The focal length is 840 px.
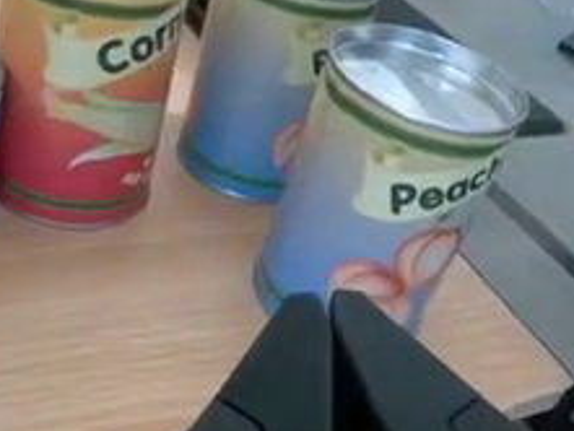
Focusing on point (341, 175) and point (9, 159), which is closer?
point (341, 175)

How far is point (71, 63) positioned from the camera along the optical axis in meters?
0.283

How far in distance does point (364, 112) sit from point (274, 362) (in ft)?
0.620

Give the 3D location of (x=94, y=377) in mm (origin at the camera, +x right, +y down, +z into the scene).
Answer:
(-62, 52, 270)

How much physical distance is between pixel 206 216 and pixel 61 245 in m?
0.065

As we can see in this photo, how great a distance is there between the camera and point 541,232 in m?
2.217

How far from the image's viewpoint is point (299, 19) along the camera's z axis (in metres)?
0.322

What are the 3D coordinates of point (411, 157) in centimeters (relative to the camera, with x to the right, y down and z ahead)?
(3.9, -1.8, 26.5)

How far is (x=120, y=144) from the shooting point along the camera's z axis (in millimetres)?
309

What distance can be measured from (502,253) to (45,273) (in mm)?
1931

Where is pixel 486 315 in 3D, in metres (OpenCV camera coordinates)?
(0.082, 0.041, 0.352)

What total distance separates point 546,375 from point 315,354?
272 millimetres

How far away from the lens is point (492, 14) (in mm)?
3458

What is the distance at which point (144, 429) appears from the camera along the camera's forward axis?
258 millimetres

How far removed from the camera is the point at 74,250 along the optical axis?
0.317 metres

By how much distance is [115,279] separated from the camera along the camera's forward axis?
1.016ft

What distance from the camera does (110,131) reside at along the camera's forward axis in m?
0.302

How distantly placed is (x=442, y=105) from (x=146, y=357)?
0.423ft

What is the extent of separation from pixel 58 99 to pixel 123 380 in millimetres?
100
